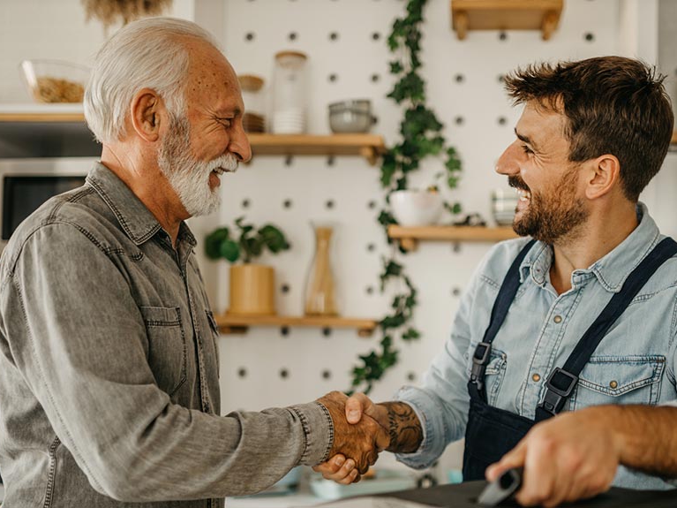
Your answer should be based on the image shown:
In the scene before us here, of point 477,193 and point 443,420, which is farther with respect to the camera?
point 477,193

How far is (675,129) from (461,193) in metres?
0.80

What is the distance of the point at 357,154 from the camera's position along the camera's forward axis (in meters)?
3.06

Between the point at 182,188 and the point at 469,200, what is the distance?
1.73m

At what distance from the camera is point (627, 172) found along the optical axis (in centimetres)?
161

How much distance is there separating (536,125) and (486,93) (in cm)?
146

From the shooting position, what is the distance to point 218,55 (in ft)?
5.17

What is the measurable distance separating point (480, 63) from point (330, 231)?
893 mm

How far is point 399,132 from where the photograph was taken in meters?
3.08

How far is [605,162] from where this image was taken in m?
1.60

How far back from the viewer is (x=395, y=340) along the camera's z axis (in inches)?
121

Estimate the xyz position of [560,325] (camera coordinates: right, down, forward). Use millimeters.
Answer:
(453, 146, 1586)

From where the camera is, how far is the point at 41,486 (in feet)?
4.23

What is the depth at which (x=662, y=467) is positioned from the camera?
1.05 meters

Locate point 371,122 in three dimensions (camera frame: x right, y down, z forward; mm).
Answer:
(126, -507, 2993)

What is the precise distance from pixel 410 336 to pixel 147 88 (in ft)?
5.89

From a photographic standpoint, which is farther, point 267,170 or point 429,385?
point 267,170

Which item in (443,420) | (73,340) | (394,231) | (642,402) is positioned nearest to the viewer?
(73,340)

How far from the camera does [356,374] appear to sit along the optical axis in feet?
9.81

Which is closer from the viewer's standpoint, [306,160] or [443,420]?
[443,420]

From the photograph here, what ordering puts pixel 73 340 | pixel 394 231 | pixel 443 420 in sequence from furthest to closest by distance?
pixel 394 231, pixel 443 420, pixel 73 340

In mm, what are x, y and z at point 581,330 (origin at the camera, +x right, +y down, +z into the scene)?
(485, 153, 1555)

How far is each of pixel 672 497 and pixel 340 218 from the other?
2.20 metres
